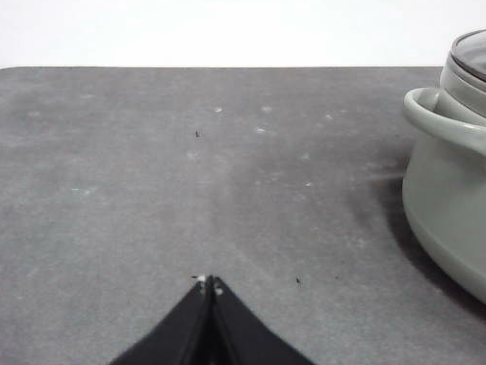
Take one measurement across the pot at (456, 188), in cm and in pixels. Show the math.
Physical span ≈ 16.4 cm
Opposite edges: (456, 39), (456, 280)
Span in the image = 280 − 39 = 241 px
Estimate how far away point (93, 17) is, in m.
0.69
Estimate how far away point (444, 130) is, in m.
0.23
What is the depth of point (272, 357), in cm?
8.4
